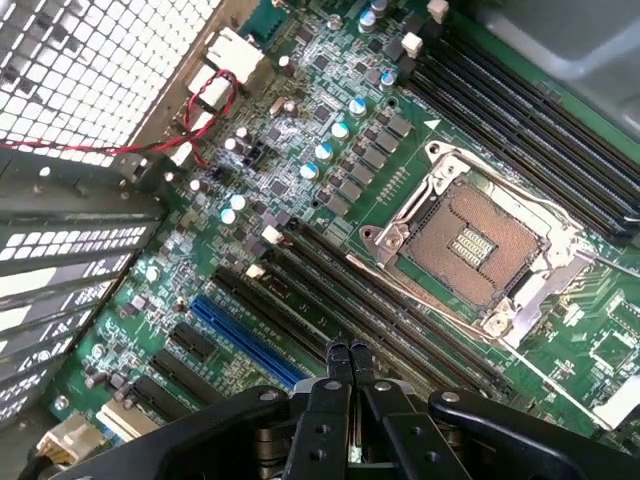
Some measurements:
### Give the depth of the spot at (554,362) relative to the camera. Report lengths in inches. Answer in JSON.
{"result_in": 8.2}

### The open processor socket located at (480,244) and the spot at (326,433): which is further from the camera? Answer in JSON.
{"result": "open processor socket located at (480,244)"}

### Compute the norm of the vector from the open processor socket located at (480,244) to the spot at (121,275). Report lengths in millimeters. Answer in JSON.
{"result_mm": 202}

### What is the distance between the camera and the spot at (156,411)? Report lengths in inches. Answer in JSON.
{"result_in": 8.7}

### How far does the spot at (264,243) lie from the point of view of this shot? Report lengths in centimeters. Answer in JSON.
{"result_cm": 20.5}

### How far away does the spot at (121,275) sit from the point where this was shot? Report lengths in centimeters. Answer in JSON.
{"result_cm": 22.8}

